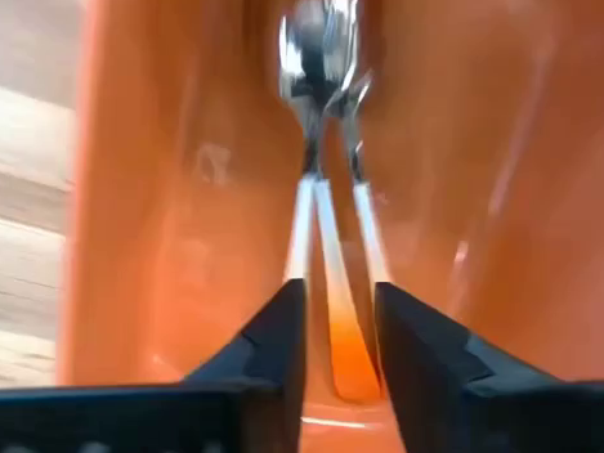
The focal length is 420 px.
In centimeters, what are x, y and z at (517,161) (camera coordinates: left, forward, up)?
(-7.7, 14.6, 2.3)

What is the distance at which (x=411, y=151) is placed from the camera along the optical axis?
145 mm

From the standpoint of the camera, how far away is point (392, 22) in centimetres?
13.3

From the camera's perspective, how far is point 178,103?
132mm

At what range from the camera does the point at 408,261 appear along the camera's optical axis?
156 mm

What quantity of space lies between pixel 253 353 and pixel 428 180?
0.345 feet

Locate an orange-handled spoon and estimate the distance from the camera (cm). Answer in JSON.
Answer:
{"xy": [316, 71], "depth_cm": 11.7}

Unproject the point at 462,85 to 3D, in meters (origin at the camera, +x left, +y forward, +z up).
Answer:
(-0.055, 0.139, 0.048)

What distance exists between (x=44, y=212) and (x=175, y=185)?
4.9cm

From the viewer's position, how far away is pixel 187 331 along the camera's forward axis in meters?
0.156

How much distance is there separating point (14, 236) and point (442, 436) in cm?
15.3

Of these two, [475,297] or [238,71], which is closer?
[238,71]

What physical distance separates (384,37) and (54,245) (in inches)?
5.31

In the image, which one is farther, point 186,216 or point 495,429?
point 186,216

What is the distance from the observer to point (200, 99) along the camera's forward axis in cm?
13.6

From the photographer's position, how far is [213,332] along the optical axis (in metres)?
0.156

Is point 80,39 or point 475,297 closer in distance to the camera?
point 80,39

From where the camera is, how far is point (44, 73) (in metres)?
0.135
